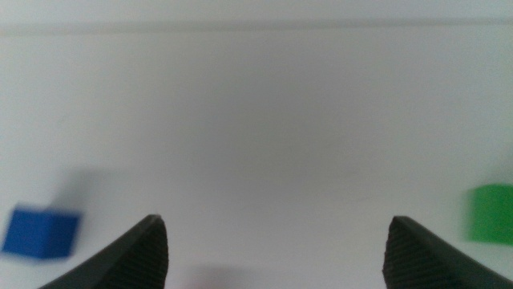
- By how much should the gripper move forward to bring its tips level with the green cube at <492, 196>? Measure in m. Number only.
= 0.20
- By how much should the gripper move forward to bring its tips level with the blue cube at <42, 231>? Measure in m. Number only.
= 0.23
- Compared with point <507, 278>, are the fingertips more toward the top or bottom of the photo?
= top
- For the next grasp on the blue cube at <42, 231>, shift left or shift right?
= left
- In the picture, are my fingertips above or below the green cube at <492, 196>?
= below
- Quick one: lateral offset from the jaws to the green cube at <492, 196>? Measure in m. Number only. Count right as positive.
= 0.21
